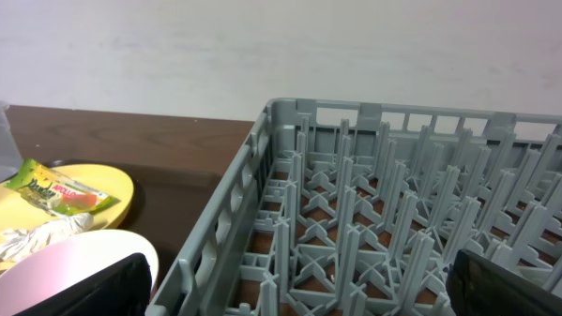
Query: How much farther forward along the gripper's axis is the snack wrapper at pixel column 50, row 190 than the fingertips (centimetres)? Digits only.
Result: 25.4
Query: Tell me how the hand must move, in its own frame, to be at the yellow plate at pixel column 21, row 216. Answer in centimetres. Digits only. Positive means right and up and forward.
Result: (-31.8, -12.5, 22.0)
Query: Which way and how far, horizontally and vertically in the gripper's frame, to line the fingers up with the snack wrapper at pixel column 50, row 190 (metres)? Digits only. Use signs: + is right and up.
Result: (-0.305, -0.111)
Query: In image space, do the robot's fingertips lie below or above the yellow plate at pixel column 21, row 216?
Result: below
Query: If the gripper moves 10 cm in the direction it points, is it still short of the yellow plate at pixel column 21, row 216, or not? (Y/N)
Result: Y
